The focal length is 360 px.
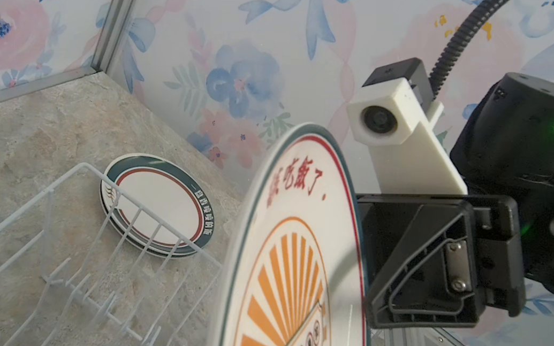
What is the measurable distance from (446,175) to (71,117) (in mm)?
528

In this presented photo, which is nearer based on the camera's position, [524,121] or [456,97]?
[524,121]

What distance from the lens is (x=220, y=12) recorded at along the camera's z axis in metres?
0.652

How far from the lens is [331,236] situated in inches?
7.45

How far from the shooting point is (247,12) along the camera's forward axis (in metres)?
0.645

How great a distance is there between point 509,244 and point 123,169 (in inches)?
17.86

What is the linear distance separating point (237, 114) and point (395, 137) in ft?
1.691

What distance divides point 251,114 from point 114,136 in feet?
0.883

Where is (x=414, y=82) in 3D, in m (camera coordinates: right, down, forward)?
(0.078, -0.050, 0.238)

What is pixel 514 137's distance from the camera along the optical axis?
0.285 m

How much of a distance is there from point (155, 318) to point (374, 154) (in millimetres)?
303

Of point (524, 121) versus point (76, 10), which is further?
point (76, 10)

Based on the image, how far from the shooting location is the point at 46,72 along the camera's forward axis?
1.913ft

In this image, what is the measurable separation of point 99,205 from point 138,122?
0.228 metres

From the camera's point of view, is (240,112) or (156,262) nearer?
(156,262)

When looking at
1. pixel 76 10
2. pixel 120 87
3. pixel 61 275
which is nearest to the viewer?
pixel 61 275

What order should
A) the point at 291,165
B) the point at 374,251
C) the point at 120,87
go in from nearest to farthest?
the point at 291,165, the point at 374,251, the point at 120,87

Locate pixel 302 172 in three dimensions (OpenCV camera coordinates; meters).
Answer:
(0.009, 0.000, 0.156)

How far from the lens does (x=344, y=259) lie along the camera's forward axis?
205 millimetres

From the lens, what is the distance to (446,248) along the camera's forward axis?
237 millimetres

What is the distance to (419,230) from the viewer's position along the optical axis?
0.752ft

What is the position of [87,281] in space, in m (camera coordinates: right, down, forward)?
(-0.217, 0.116, 0.376)

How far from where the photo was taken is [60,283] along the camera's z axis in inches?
13.80
